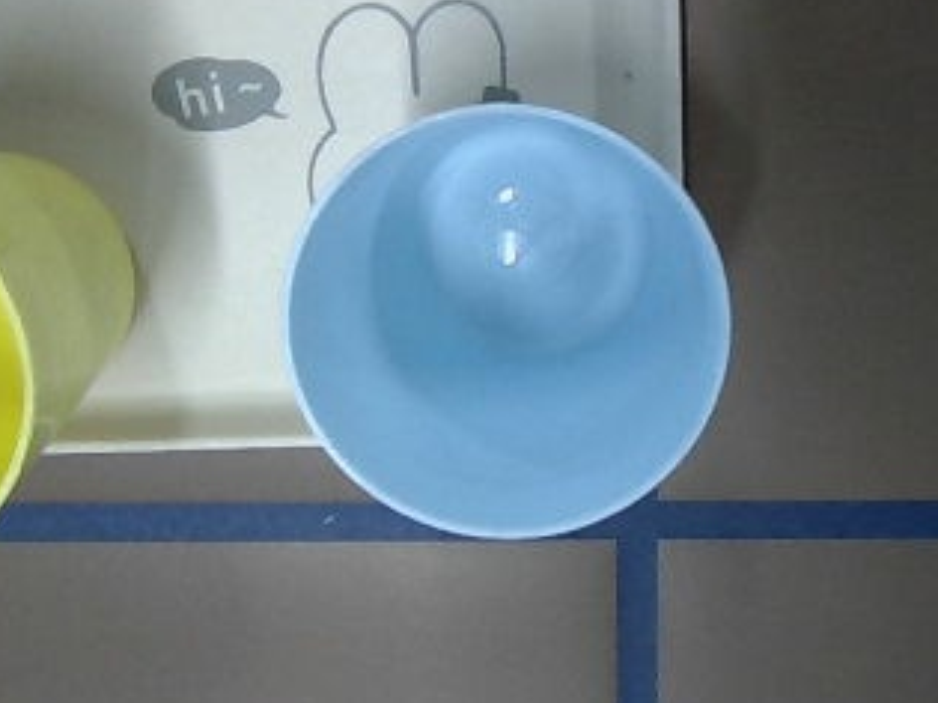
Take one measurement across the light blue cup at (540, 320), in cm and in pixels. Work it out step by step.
Physical size ≈ 7.6 cm
Edges: (287, 320), (731, 320)
Apparent size = 731 − 287 = 444 px
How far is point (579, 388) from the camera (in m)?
0.276
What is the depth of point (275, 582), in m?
0.321
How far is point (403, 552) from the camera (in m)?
0.319
